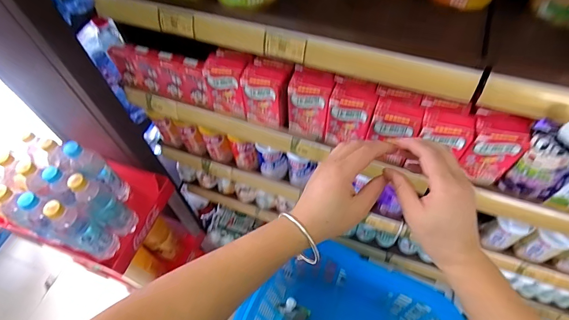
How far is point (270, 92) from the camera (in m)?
0.547
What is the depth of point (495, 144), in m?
0.466
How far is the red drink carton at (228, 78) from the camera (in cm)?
59.8
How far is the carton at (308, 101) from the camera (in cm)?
56.3
